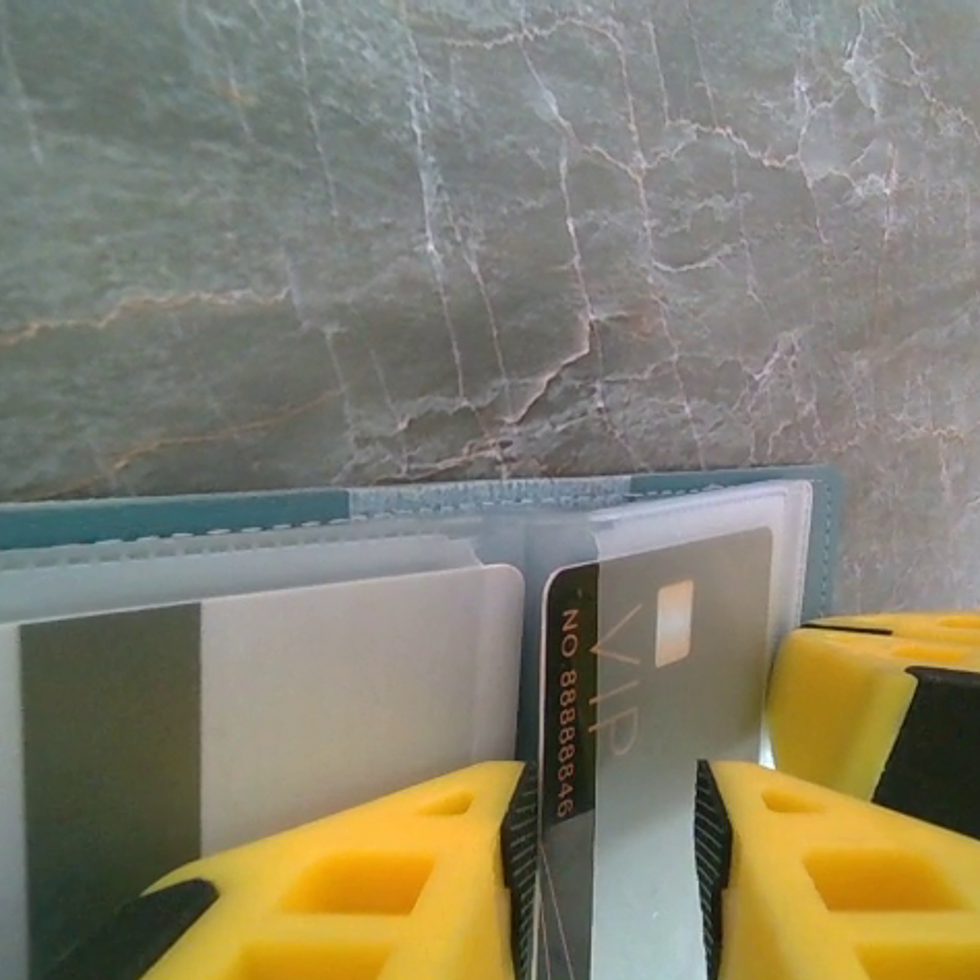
The distance between the lens and the dark strip seen at (x=112, y=815) is 6.6 cm.
To bring the tool in line with the dark strip seen at (x=112, y=815), nudge it left.
